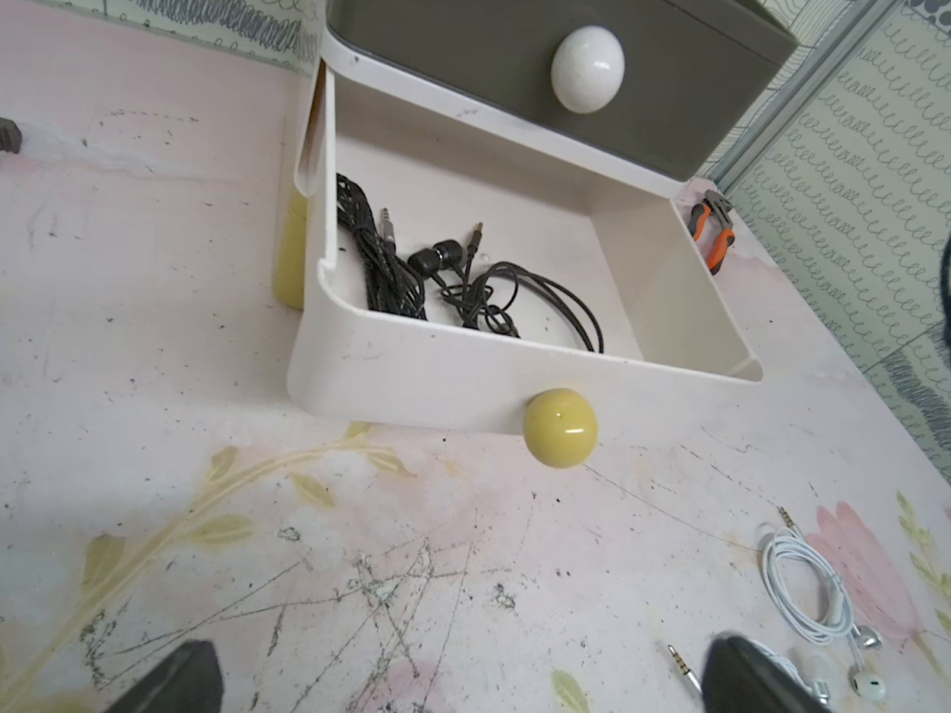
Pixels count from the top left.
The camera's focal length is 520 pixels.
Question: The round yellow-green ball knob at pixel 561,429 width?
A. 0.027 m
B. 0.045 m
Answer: A

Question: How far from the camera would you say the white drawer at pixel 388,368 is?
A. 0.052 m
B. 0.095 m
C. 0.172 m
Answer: C

